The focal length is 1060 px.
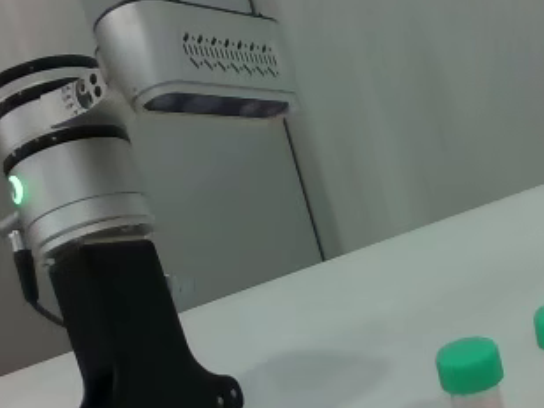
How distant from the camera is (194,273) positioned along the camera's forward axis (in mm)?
2182

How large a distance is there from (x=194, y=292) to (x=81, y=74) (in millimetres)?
1692

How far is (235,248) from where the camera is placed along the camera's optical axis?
7.169 ft

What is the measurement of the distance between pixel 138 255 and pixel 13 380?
0.364m

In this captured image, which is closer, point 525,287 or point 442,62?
point 525,287

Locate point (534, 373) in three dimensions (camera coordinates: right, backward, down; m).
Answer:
(0.155, -0.617, 0.100)

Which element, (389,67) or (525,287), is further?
(389,67)

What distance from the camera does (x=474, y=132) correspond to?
4.549 feet

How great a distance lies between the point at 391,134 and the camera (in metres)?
1.645

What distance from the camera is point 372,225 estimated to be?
1.857m

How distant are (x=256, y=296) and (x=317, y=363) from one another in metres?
0.162

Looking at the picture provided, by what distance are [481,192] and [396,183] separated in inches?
10.84

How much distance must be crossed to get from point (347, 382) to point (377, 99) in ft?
3.361

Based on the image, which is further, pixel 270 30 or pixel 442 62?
pixel 442 62

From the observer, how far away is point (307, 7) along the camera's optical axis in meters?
1.792

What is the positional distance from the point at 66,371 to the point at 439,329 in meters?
0.282

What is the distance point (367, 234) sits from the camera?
1900 mm

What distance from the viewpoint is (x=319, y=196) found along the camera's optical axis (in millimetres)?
2075

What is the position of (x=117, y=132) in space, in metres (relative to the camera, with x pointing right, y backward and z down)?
(-0.070, -0.497, -0.032)

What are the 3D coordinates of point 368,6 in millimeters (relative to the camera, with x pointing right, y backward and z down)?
(142, -1565, -289)

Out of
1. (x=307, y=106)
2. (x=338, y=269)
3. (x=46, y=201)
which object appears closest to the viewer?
(x=46, y=201)

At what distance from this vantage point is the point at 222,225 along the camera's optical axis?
7.112 feet

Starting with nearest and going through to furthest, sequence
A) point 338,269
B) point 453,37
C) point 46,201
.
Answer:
point 46,201, point 338,269, point 453,37
